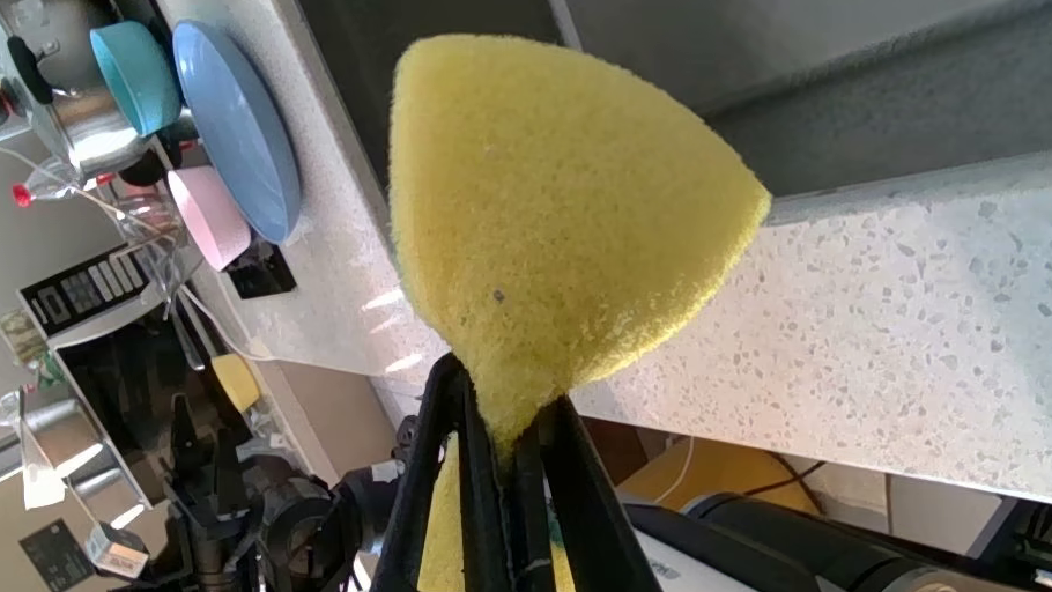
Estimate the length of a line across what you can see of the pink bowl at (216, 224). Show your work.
Physical span ≈ 11.2 cm
Endpoints: (184, 168), (235, 258)
Apparent span = √((235 − 184)² + (258 − 168)²) = 103 px
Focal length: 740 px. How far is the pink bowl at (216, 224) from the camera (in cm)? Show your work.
Depth = focal length × physical span ÷ apparent span = 740 × 11.2 ÷ 103 = 80.5 cm
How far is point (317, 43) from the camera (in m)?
0.536
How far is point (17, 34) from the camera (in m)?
0.881
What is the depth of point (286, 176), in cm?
60.7
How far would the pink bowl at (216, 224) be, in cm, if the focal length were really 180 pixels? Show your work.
Depth = focal length × physical span ÷ apparent span = 180 × 11.2 ÷ 103 = 19.6 cm
